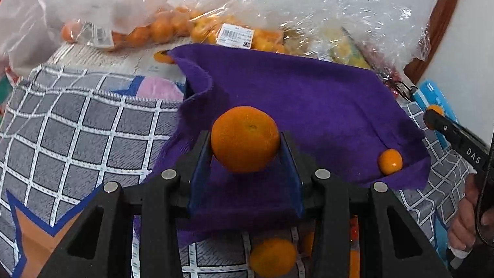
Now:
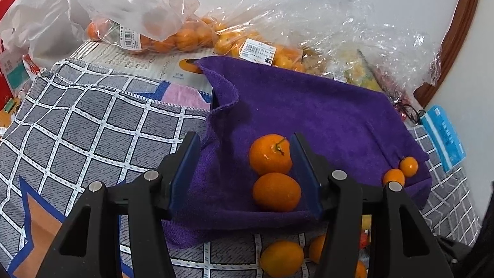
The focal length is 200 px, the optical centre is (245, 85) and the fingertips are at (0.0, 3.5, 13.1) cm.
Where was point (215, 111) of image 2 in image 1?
[187, 102]
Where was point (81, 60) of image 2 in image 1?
[57, 64]
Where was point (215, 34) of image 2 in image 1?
[189, 22]
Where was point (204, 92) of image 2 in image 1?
[180, 83]
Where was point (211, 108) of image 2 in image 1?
[184, 99]
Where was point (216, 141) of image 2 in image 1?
[189, 133]
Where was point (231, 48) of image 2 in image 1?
[207, 35]
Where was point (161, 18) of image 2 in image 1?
[127, 11]
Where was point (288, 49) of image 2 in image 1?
[267, 31]
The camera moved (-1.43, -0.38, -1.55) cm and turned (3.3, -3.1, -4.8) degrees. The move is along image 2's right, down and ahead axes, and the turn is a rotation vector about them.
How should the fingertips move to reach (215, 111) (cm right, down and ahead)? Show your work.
In image 1: (187, 102)
Lens distortion: too large to triangulate
Estimated depth ≈ 17.3 cm
Right of the camera = (x − centre x) × depth ÷ focal length = (215 − 245) × 17.3 ÷ 200 = -2.6 cm
Down from the camera = (y − centre y) × depth ÷ focal length = (111 − 85) × 17.3 ÷ 200 = 2.2 cm
Offset = (right, down, depth) − fingertips = (-2.6, 2.2, 17.3) − (0.0, 3.5, 13.1) = (-2.6, -1.3, 4.2) cm
Would closing now pinch that exact spot? no
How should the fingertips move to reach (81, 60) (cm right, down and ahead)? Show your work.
In image 1: (57, 64)
Lens distortion: too large to triangulate
Estimated depth ≈ 21.8 cm
Right of the camera ≈ -23.9 cm
Down from the camera ≈ -3.7 cm
Offset = (right, down, depth) − fingertips = (-23.9, -3.7, 21.8) − (0.0, 3.5, 13.1) = (-23.9, -7.2, 8.7) cm
Would closing now pinch that exact spot? no
